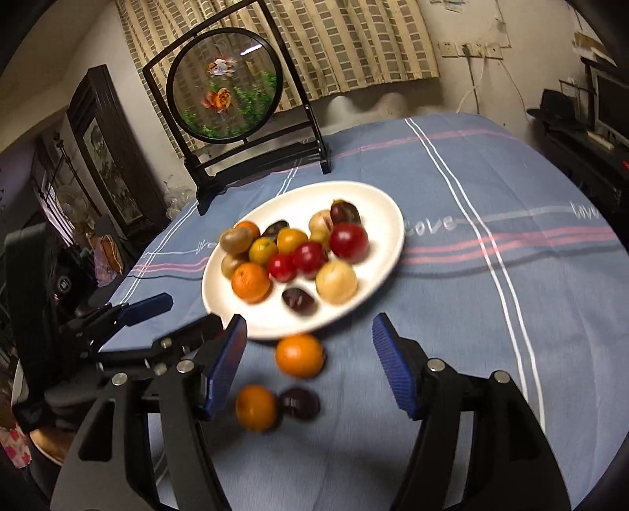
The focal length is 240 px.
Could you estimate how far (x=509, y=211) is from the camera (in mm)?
214

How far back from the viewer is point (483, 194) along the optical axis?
252 mm

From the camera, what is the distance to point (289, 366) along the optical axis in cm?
17.4

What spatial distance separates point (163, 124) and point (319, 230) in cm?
137.9

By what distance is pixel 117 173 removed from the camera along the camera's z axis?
3.934 feet

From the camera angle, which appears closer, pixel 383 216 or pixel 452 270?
pixel 452 270

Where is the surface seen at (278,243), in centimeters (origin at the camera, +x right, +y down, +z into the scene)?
(-4.0, -1.6, 28.6)

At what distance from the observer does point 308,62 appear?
799 mm

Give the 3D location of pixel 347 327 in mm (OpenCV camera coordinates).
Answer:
(32, 63, 210)

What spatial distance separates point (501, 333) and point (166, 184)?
6.117 feet

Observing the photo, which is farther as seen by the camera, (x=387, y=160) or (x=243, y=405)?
(x=387, y=160)

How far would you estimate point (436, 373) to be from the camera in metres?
0.068

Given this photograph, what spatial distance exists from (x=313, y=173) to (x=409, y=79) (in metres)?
0.699

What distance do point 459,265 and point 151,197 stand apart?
1.736 meters

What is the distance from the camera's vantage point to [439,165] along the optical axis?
334mm

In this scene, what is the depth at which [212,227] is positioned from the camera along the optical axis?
17.87 inches

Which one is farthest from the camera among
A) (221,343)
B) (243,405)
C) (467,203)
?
(467,203)
